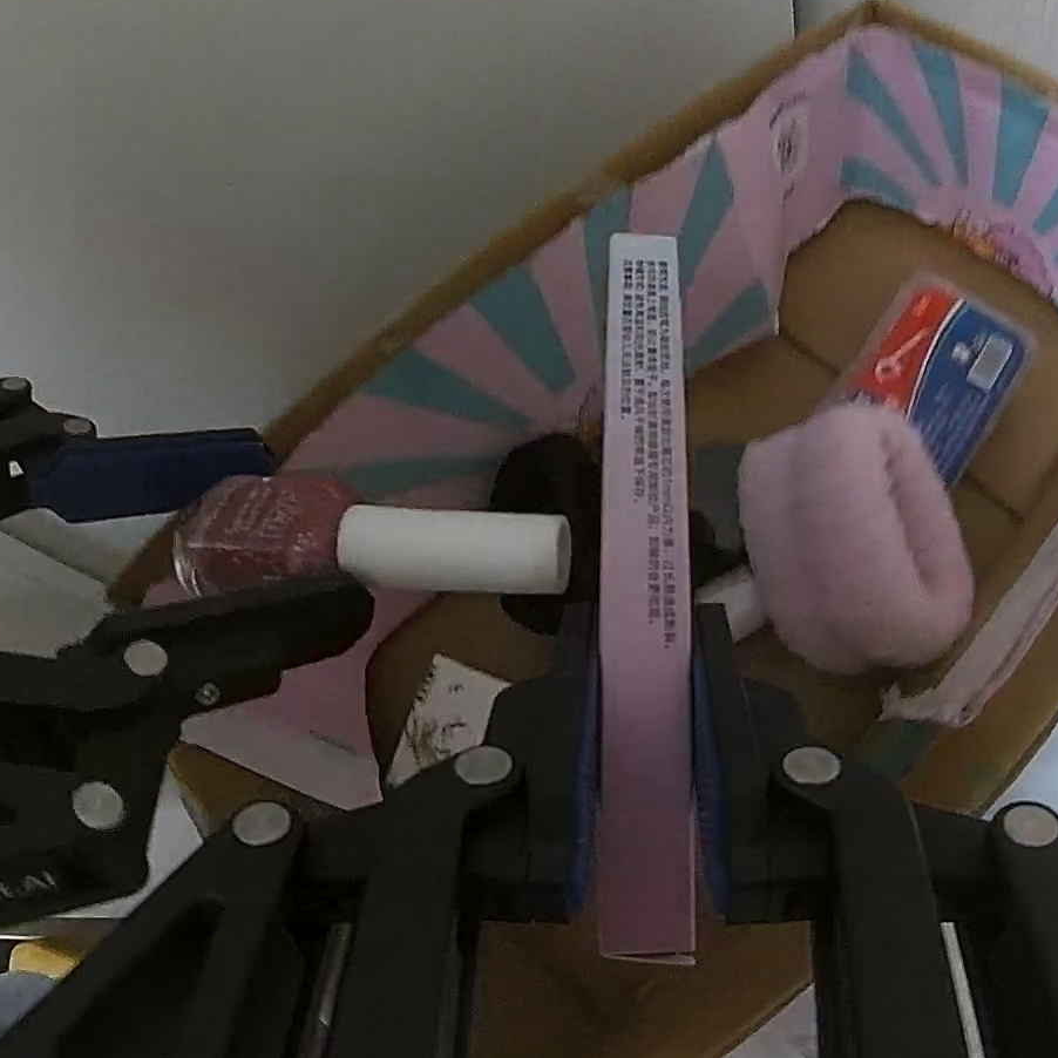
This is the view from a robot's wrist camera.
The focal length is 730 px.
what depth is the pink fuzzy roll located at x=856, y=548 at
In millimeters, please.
163
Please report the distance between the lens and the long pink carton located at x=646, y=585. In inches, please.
4.2
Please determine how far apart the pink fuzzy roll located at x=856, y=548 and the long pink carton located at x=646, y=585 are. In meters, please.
0.076
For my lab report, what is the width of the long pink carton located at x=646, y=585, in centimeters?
1.3
